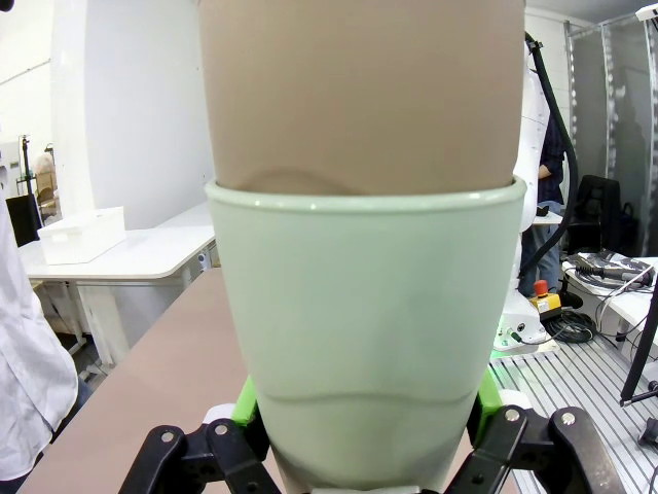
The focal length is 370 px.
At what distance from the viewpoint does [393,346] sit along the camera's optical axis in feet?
0.230

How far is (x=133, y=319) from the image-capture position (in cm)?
200.5

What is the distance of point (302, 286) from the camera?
0.218ft

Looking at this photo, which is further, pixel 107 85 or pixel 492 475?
pixel 107 85

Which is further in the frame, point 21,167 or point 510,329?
point 21,167

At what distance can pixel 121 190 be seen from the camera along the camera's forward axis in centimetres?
200.7

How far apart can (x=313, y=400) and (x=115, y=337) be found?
2.277 meters

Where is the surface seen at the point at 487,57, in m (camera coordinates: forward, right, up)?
(0.053, 0.027, 0.033)

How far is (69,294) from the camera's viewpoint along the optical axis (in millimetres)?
2177

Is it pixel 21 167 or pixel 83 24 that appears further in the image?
pixel 21 167

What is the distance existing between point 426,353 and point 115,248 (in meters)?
1.573

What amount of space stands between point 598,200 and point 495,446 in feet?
10.326

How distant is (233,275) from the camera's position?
7.5 centimetres

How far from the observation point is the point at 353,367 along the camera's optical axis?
73mm

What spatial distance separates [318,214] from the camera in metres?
0.060

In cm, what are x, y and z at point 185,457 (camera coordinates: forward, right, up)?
(8.4, -3.8, -5.4)

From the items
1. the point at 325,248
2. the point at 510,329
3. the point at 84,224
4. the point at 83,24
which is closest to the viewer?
the point at 325,248

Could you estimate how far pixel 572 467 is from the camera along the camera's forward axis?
6.8cm

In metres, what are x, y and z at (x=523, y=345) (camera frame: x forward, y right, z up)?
(0.799, 0.467, -0.218)

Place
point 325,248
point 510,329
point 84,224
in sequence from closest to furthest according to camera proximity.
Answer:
point 325,248
point 510,329
point 84,224

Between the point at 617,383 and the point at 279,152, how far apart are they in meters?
0.906

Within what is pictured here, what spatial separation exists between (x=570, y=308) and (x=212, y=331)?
37.36 inches

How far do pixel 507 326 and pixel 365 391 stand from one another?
860mm
